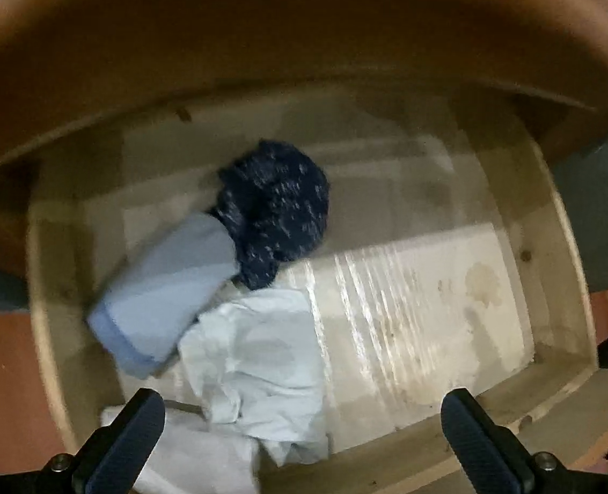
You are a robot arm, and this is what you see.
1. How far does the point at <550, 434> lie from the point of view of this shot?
13.8 centimetres or so.
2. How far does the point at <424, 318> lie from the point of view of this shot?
23.8 centimetres or so.
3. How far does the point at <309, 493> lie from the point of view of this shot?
15.9 centimetres or so.
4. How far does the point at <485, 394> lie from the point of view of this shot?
22.5 centimetres or so.
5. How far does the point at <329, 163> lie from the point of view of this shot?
25.9 centimetres or so.
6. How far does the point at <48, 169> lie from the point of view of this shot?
16.2 centimetres or so.
